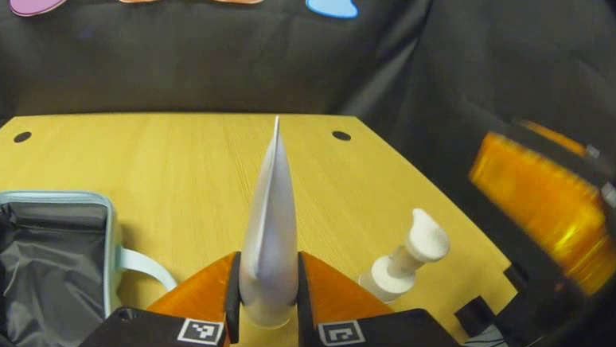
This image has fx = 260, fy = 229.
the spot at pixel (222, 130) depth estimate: 56.8 cm.
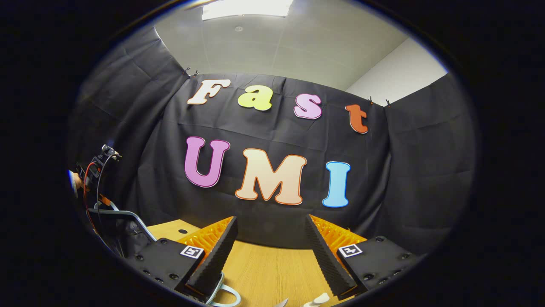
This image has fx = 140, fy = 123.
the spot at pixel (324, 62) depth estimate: 160.6 cm.
